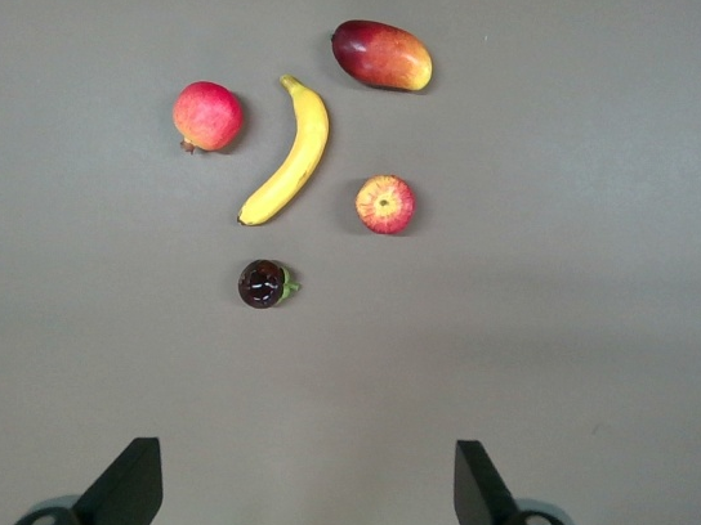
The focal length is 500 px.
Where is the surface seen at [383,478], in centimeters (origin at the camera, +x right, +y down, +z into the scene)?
(4.6, 30.2, 68.9)

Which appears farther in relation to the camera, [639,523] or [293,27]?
[639,523]

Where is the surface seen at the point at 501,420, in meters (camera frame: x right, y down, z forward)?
(0.205, 0.214, 0.674)

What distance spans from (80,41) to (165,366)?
1.434ft

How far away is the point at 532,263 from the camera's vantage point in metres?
0.648

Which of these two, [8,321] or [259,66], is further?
[8,321]

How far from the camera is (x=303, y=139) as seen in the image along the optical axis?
603mm

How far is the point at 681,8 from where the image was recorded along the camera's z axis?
0.607 m

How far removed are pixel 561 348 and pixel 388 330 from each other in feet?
0.750

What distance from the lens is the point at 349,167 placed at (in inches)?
25.28

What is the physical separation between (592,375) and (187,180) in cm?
59.2

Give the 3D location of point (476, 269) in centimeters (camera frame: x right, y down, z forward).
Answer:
(16.2, 1.0, 65.1)

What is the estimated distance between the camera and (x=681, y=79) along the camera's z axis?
0.616 m

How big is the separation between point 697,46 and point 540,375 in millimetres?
443

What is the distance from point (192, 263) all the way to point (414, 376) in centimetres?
33.4

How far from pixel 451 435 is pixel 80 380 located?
1.721 ft

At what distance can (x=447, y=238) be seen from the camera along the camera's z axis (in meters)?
0.648

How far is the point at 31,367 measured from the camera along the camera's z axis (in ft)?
2.255

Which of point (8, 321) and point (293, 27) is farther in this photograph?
point (8, 321)

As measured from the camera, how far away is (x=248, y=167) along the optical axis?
2.121 feet

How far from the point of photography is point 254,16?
0.623 m
